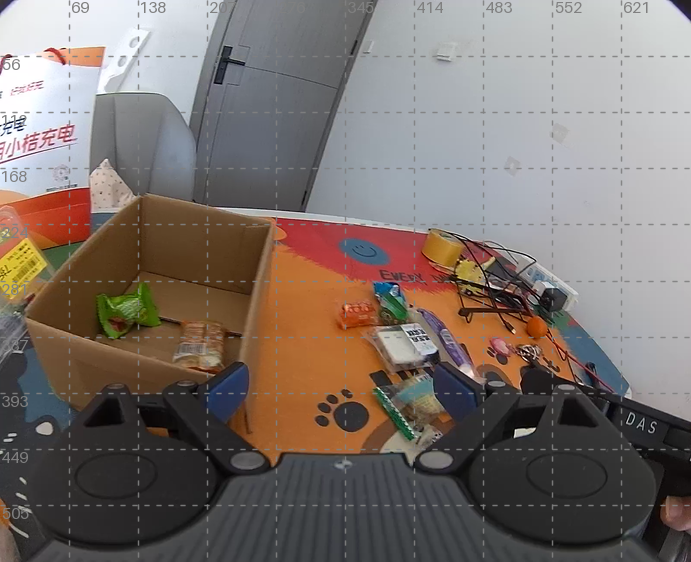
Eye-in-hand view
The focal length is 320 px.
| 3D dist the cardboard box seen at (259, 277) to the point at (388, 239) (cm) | 45.7 |
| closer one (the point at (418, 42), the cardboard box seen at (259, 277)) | cardboard box seen at (259, 277) |
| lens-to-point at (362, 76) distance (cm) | 156.2 |
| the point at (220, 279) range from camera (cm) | 34.3 |
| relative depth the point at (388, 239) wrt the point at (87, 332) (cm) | 44.5 |
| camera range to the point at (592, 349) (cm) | 58.3 |
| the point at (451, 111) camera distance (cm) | 105.4 |
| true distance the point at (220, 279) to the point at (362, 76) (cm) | 174.1 |
